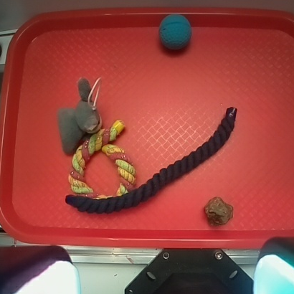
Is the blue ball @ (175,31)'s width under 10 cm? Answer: Yes
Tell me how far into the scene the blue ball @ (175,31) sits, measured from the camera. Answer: The blue ball @ (175,31) appears at a camera distance of 0.306 m.
